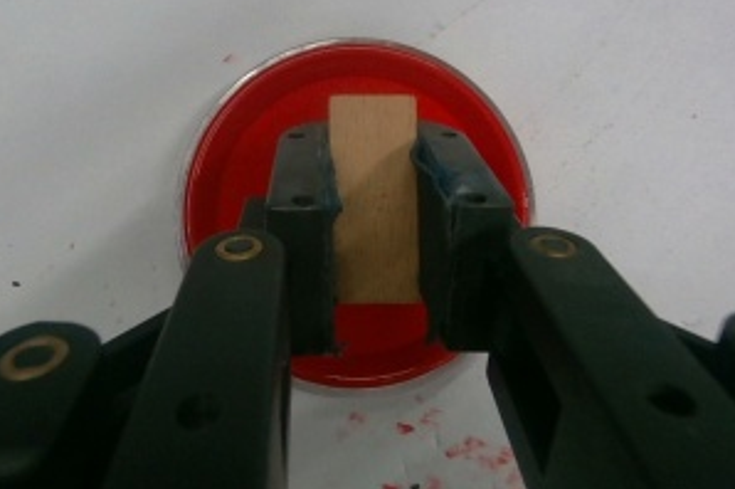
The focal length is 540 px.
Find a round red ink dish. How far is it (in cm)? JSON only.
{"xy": [277, 100], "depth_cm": 12.2}
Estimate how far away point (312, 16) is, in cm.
13.8
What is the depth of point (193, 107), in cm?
13.4
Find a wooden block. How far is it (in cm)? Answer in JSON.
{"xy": [371, 119], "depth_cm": 10.0}
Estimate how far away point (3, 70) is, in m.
0.14
